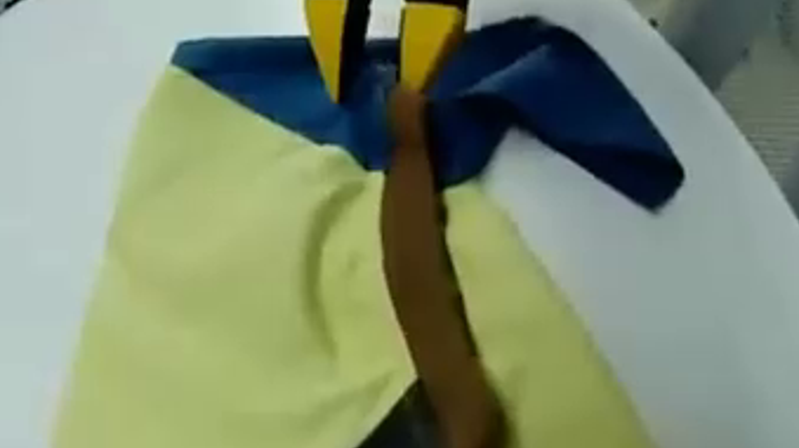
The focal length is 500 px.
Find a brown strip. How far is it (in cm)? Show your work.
Location: (418, 262)
Endpoints: (394, 305), (458, 289)
Size in pixels = √((458 - 394)² + (305 - 289)²) = 66 px
Real size ≈ 2.1 cm
Distance from the camera = focal length × real size / size in pixels = 500 × 2.1 / 66 = 15.9 cm
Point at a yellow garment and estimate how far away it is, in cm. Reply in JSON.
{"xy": [239, 357], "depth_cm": 17.1}
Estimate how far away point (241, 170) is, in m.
0.213
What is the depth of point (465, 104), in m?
0.192
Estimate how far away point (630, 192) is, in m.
0.171
